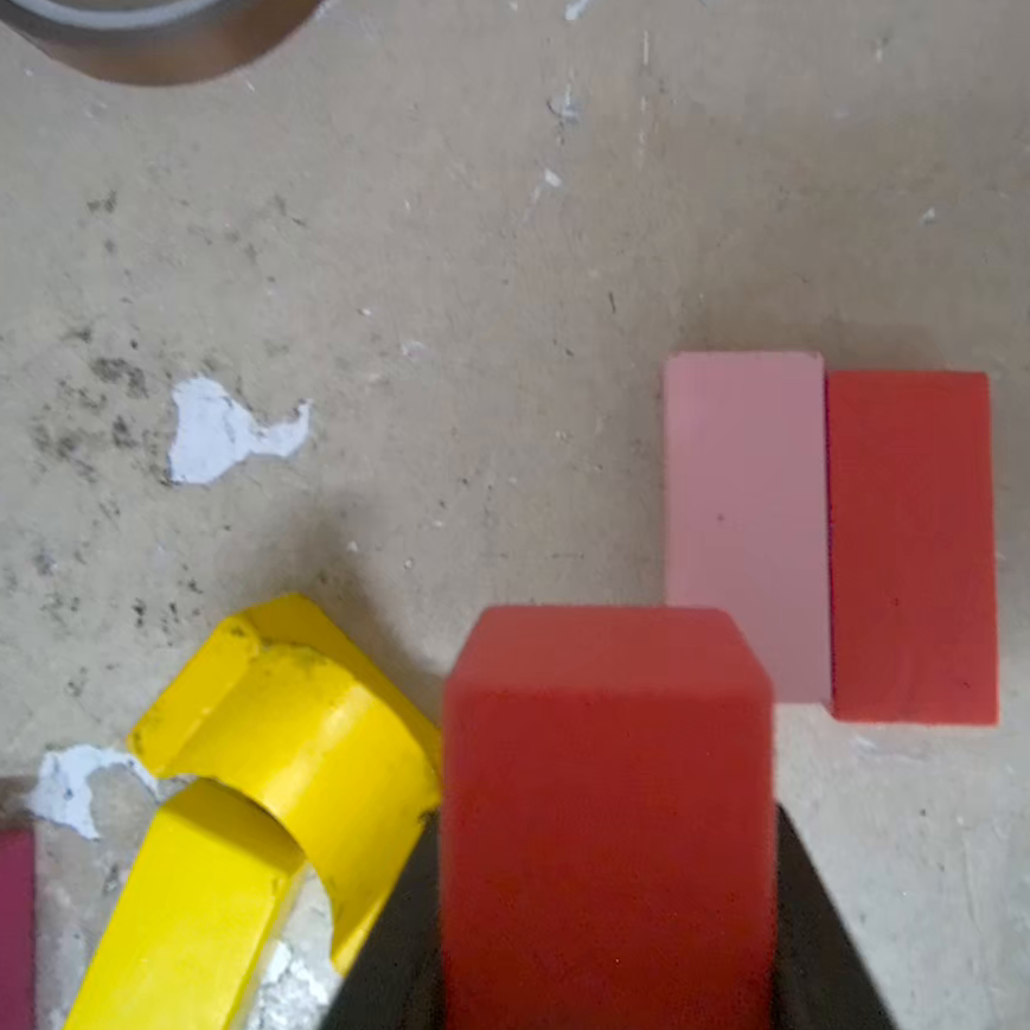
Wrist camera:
Q: Looking at the red block @ (913, 484), how wide is it? Report lengths in inches.
A: 1.1 inches
Q: Give the depth of the pink block @ (747, 429) relative to the camera. Report lengths in inches.
A: 5.8 inches
Q: i need the depth for the brown tape roll @ (130, 39)
Report lengths in inches.
A: 6.4 inches
Q: Estimate how far from the lens the red block @ (913, 484) is. Report lengths in inches.
A: 5.7 inches
